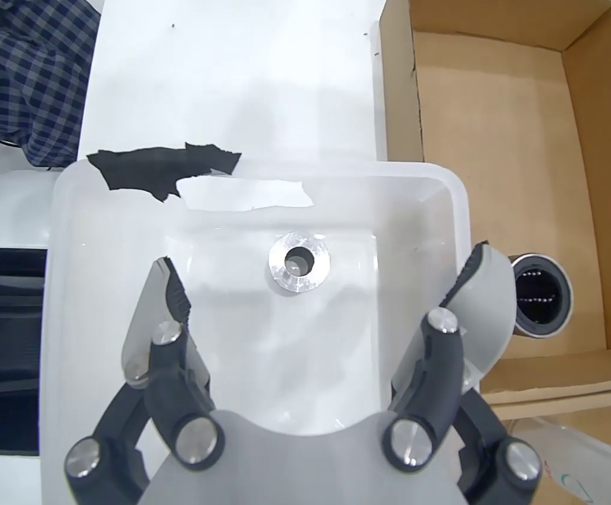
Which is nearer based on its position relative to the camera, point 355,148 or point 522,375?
point 522,375

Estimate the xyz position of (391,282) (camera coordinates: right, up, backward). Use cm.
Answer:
(6.5, -2.3, -21.8)

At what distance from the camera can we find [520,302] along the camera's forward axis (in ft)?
0.581

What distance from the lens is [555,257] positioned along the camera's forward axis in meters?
0.238

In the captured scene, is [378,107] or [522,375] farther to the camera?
[378,107]

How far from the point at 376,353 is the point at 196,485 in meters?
0.190

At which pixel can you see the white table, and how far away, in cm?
[230, 62], 24.6 cm

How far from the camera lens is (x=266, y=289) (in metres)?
0.224

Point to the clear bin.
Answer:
[254, 173]

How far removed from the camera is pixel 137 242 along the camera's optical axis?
218 millimetres

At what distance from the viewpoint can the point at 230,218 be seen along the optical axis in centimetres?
21.1

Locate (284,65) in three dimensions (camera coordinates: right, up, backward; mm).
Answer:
(-20, 168, -248)

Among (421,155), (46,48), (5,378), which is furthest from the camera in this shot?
(5,378)

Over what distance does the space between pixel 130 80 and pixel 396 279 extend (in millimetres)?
276

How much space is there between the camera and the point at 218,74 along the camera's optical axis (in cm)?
24.4

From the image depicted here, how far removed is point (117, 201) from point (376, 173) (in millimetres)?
148

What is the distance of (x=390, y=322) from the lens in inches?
8.59

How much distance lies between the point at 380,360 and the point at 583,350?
0.188 m

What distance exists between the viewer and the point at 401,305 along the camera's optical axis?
202 mm

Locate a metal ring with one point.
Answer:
(298, 262)
